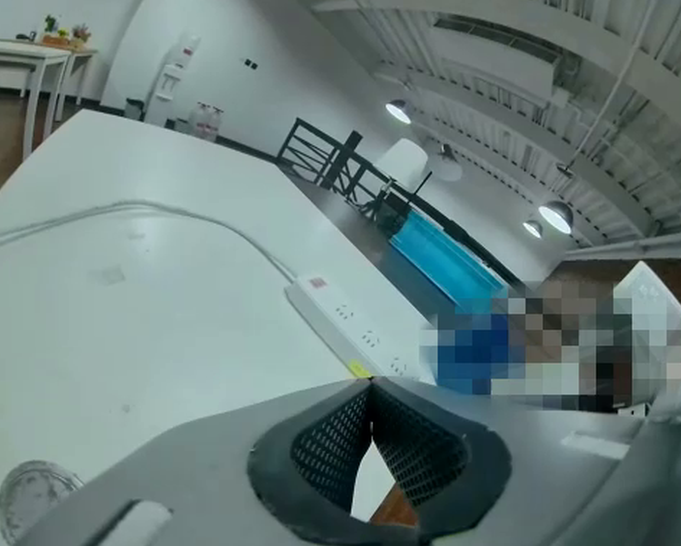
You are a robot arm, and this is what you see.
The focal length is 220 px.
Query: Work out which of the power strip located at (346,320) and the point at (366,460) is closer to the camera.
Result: point at (366,460)
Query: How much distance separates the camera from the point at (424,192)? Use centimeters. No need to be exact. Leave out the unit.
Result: 438
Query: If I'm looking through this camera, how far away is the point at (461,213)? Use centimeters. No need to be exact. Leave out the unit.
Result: 391
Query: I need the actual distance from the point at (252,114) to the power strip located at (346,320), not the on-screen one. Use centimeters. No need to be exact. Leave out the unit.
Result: 393
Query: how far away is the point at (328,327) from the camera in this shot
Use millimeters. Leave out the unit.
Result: 221
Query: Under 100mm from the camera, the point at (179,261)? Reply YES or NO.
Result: NO
